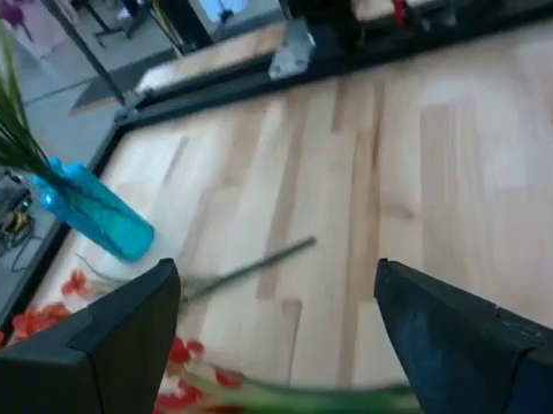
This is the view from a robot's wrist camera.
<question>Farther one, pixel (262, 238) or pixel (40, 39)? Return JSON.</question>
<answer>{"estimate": "pixel (40, 39)"}</answer>
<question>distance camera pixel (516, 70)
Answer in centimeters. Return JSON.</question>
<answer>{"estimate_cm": 34.2}</answer>
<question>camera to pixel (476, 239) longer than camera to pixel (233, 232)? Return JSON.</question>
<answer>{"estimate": false}</answer>
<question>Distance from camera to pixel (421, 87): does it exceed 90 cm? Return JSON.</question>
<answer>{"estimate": false}</answer>
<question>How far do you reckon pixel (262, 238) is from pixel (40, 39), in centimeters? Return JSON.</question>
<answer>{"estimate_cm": 515.0}</answer>
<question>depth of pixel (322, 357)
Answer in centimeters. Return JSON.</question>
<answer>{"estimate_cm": 26.2}</answer>
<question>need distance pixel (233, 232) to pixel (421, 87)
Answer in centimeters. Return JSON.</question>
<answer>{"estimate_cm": 23.3}</answer>
